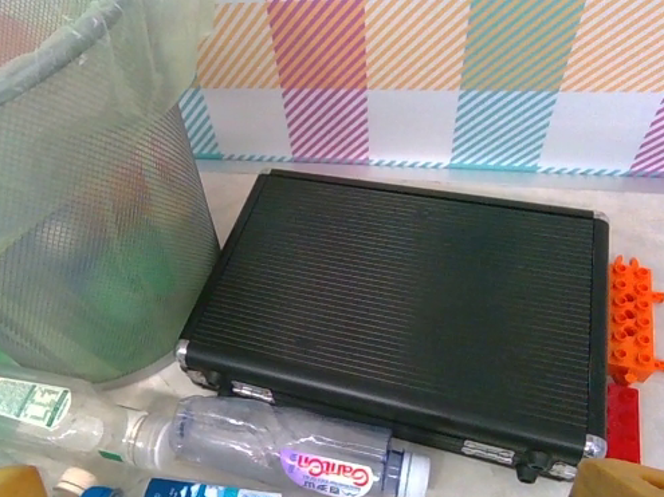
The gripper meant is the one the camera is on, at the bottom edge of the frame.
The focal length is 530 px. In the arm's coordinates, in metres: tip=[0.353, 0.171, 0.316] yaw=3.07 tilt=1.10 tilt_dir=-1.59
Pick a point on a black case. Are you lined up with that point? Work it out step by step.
Black case: pixel (440, 318)
Spot straight below the gripper: below the picture
Gap right in the picture ≈ 0.073 m
Gap up in the picture ≈ 0.184 m
Picture right, in the arm's axes = (cos(yaw), sin(yaw)) = (cos(3.07), sin(3.07)) = (-0.997, 0.072)
Picture up, in the arm's axes = (-sin(yaw), cos(yaw)) = (-0.072, -0.997)
Move = gap right × picture right + gap up × picture up = 0.073 × (-0.997, 0.072) + 0.184 × (-0.072, -0.997) = (-0.086, -0.178) m
Target = tip + move = (0.353, 0.171) + (-0.086, -0.178) = (0.267, -0.007) m
Distance to move = √((-0.086)² + (-0.178)²) = 0.198 m
Lined up (within 0.02 m)? 0.198 ≥ 0.02, so no
